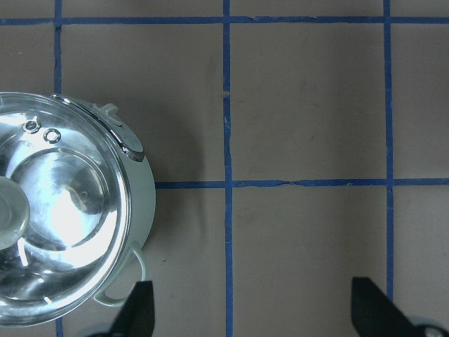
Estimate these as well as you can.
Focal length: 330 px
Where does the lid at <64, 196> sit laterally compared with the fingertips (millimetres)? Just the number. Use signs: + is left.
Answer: 211
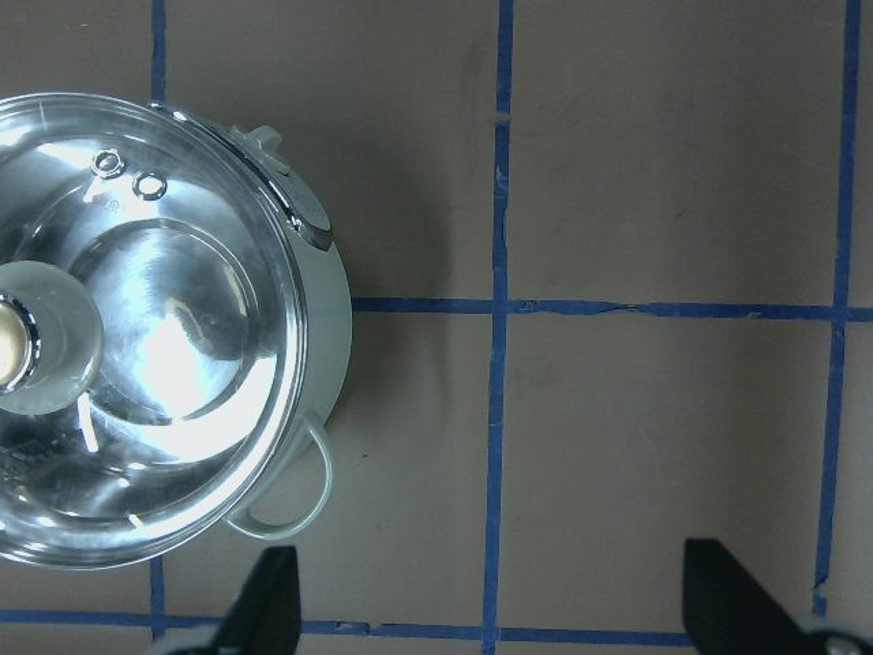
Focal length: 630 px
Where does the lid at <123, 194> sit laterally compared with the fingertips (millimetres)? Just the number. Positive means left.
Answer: 190
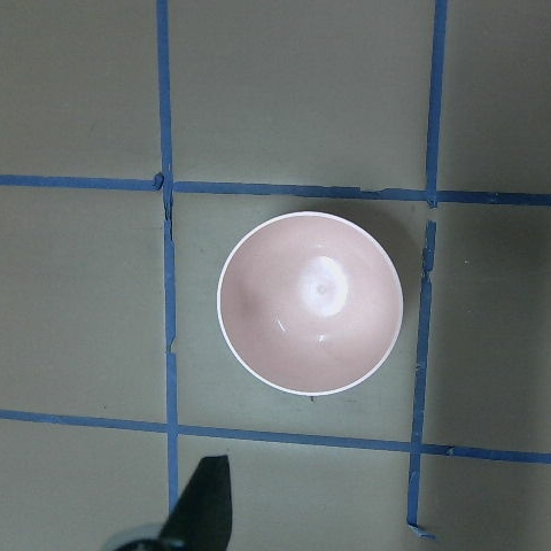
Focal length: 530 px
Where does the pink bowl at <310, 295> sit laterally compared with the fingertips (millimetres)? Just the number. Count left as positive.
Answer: 48
